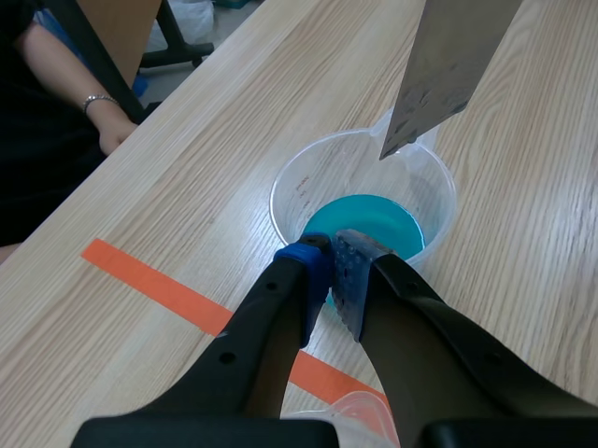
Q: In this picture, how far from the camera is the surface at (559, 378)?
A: 0.210 m
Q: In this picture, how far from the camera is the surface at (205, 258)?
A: 0.290 m
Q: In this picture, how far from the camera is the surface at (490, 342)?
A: 0.070 m
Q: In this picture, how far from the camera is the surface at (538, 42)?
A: 0.368 m
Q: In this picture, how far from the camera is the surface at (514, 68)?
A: 0.352 m
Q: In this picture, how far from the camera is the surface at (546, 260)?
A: 0.247 m
